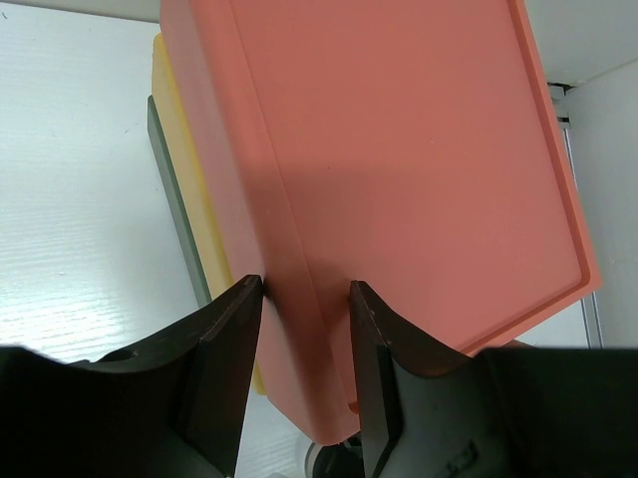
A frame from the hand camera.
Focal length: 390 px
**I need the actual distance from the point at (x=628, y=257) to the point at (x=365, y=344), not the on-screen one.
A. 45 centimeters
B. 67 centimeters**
B

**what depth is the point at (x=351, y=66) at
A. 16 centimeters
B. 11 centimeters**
A

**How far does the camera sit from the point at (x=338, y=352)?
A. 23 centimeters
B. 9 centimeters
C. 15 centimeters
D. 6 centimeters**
C

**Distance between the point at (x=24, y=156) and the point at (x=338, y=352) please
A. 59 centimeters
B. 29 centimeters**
B

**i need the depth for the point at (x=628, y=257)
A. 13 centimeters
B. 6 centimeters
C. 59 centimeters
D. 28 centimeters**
C

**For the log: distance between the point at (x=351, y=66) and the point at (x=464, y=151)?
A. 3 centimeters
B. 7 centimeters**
B

